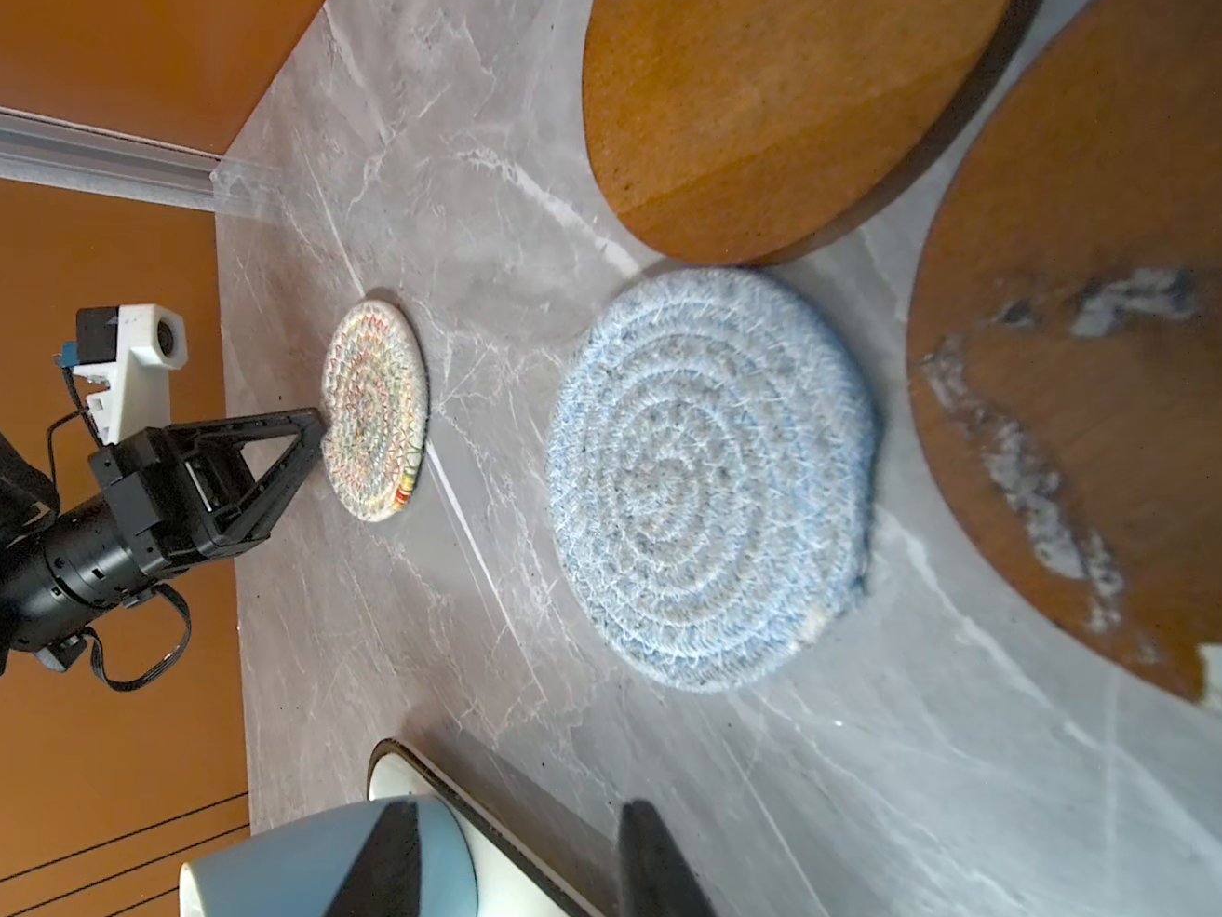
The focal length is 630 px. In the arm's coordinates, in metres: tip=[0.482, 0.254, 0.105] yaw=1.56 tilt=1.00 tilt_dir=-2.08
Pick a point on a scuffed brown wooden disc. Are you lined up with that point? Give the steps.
Scuffed brown wooden disc: pixel (1178, 316)
Where the gripper would land if lowered vertically: (822, 691)
Gap right in the image ≈ 0.057 m
Gap up in the image ≈ 0.072 m
Image right, in the arm's axes = (cos(yaw), sin(yaw)) = (cos(1.56), sin(1.56)) = (0.011, 1.000)
Image up, in the arm's axes = (-sin(yaw), cos(yaw)) = (-1.000, 0.011)
Move = gap right × image right + gap up × image up = 0.057 × (0.011, 1.000) + 0.072 × (-1.000, 0.011) = (-0.071, 0.058) m
New position = tip + move = (0.482, 0.254) + (-0.071, 0.058) = (0.411, 0.312) m
Distance to move = √((-0.071)² + 0.058²) = 0.092 m
Lined up (within 0.02 m)? 0.092 ≥ 0.02, so no
